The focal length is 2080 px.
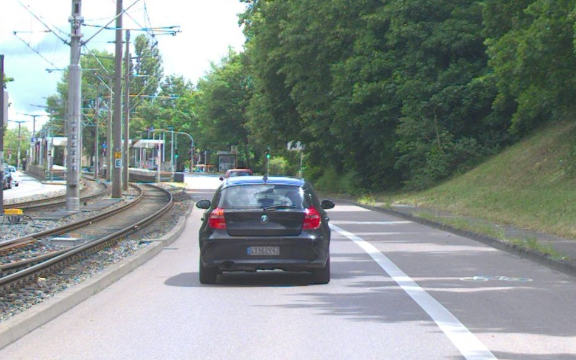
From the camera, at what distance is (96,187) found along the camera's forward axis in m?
67.3

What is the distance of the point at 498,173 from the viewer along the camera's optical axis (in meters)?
77.5

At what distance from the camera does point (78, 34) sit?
222 feet

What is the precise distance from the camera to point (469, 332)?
19489 millimetres

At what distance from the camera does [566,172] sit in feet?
210

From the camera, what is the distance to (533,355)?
17052mm

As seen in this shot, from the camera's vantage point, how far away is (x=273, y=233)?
26.0 metres

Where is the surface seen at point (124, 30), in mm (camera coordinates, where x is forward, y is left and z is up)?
(67712, 5308, 4837)

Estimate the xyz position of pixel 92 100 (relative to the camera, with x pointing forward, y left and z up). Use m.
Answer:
(67.33, 6.29, 2.55)

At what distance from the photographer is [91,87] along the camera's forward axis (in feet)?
221

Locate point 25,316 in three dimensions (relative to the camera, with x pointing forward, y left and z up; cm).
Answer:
(2053, 258, -133)

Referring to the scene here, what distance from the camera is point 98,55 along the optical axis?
67498mm
